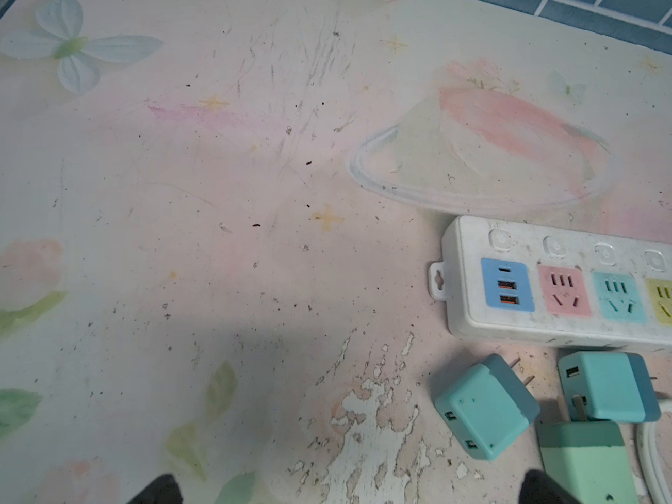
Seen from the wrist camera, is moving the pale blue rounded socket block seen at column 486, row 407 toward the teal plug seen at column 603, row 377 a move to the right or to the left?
Right.
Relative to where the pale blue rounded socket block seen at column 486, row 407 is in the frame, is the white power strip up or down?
Up.
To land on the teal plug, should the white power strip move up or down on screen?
Down.
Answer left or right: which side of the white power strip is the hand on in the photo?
Left.
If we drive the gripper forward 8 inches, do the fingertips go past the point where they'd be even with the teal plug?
Yes.
